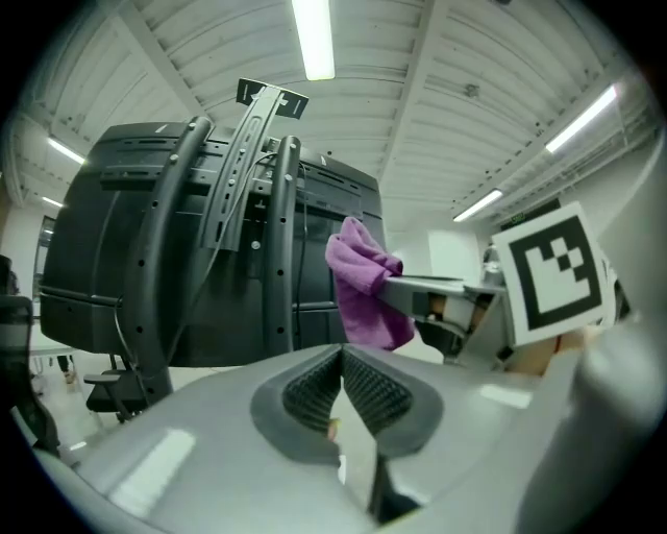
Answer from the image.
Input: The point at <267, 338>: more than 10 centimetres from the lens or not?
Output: yes
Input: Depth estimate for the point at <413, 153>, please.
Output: approximately 175.4 centimetres
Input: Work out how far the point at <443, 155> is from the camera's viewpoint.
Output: approximately 169.4 centimetres
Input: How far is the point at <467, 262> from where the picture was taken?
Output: approximately 315.7 centimetres
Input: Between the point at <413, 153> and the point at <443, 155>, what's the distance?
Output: approximately 46.7 centimetres
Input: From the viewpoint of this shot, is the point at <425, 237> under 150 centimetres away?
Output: no
